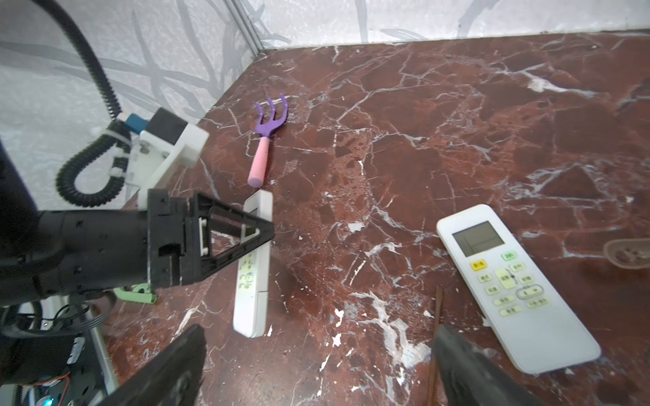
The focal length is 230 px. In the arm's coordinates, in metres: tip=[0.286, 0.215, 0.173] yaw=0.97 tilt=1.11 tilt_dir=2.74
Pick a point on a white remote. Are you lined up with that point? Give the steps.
White remote: at (547, 341)
Spot straight below the gripper: (377, 356)
Offset right in the picture ≈ 0.132 m
Offset up in the picture ≈ 0.004 m
Picture right, in the arm's axes = (cos(yaw), sin(yaw)) = (cos(0.97), sin(0.97)) = (0.565, 0.825)
Picture up, in the arm's axes = (-sin(yaw), cos(yaw)) = (-0.825, 0.565)
Move = offset right · picture right + offset up · picture up = 0.132 · (0.565, 0.825) + 0.004 · (-0.825, 0.565) = (0.071, 0.111) m
Goal = tip + move = (0.286, 0.215) + (0.071, 0.111) = (0.357, 0.326) m
Length of the move = √(0.071² + 0.111²) = 0.132 m
Lined up (within 0.02 m)? 0.132 ≥ 0.02, so no
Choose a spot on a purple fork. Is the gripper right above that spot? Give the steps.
Purple fork: at (265, 129)
Spot straight below the gripper: (377, 356)
Offset right in the picture ≈ -0.165 m
Offset up in the picture ≈ 0.373 m
Picture right, in the arm's axes = (cos(yaw), sin(yaw)) = (cos(0.97), sin(0.97)) = (0.565, 0.825)
Picture up, in the arm's axes = (-sin(yaw), cos(yaw)) = (-0.825, 0.565)
Move = offset right · picture right + offset up · picture up = -0.165 · (0.565, 0.825) + 0.373 · (-0.825, 0.565) = (-0.401, 0.075) m
Goal = tip + move = (0.286, 0.215) + (-0.401, 0.075) = (-0.115, 0.290) m
Length of the move = √((-0.401)² + 0.075²) = 0.408 m
Lined up (within 0.02 m)? 0.408 ≥ 0.02, so no
